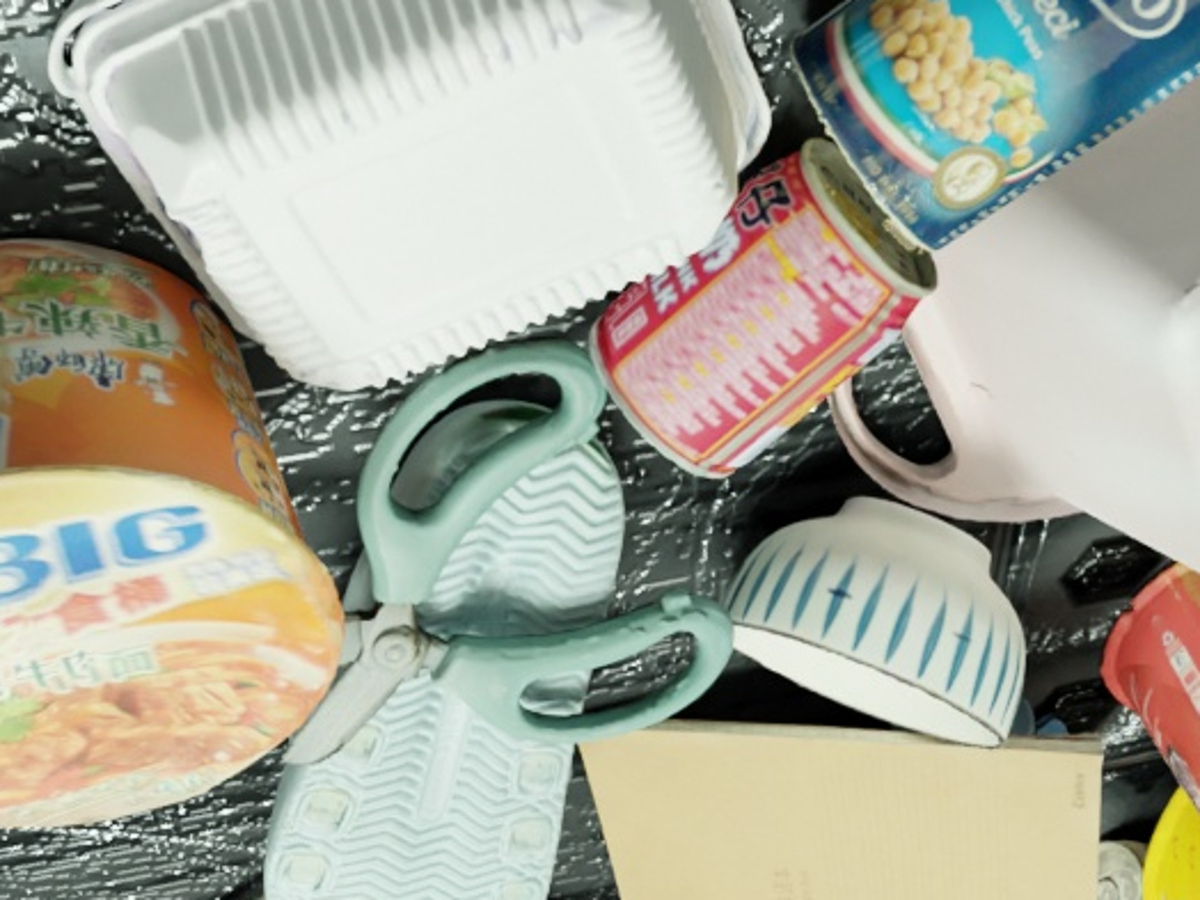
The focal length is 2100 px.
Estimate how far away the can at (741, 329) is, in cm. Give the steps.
Edge pixels: (634, 423), (881, 209)
Real span across the view ≈ 10.2 cm
Apparent span = √((881 − 634)² + (423 − 209)²) = 327 px
Depth = focal length × real span ÷ apparent span = 2100 × 10.2 ÷ 327 = 65.5 cm
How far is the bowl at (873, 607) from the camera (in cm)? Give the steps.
Edge pixels: (741, 565), (1025, 682)
Real span across the view ≈ 11.4 cm
Apparent span = √((1025 − 741)² + (682 − 565)²) = 307 px
Depth = focal length × real span ÷ apparent span = 2100 × 11.4 ÷ 307 = 78.0 cm
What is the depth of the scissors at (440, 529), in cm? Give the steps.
Edge pixels: (581, 349), (288, 760)
Real span across the view ≈ 16.3 cm
Apparent span = √((581 − 288)² + (760 − 349)²) = 505 px
Depth = focal length × real span ÷ apparent span = 2100 × 16.3 ÷ 505 = 67.8 cm
